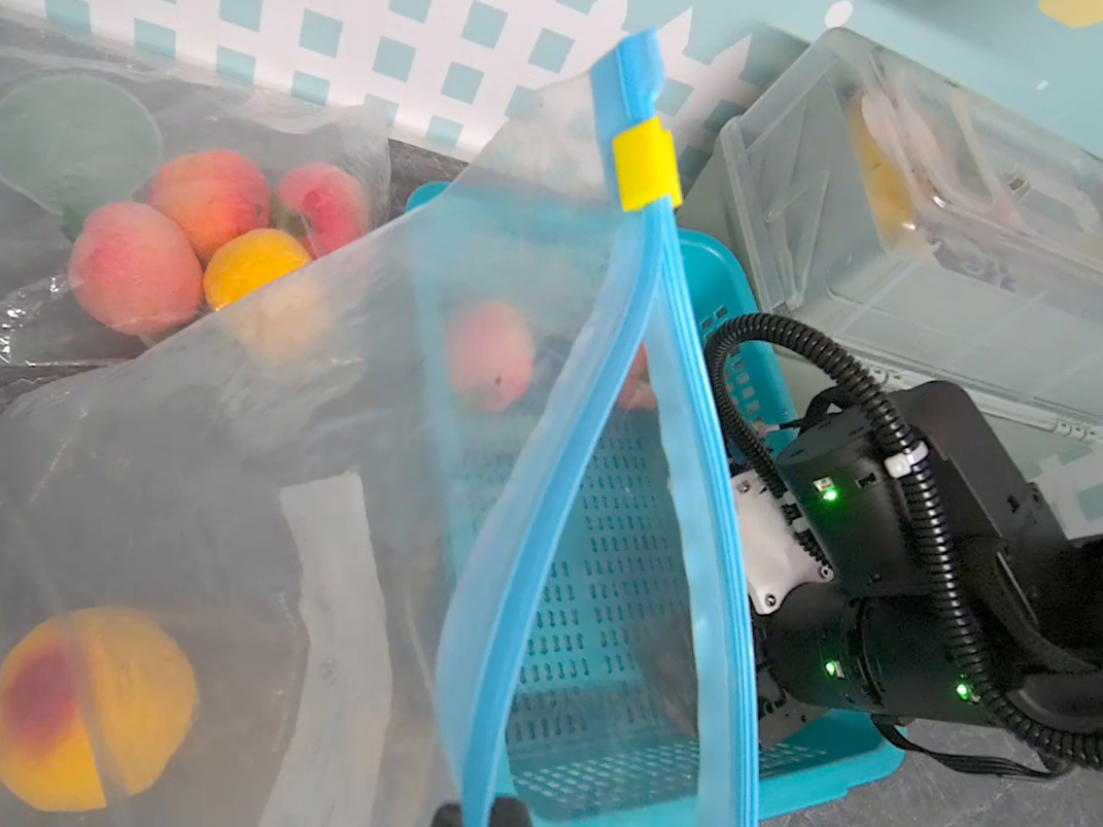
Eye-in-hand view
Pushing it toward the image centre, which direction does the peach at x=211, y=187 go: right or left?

right

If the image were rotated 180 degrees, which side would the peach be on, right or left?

right

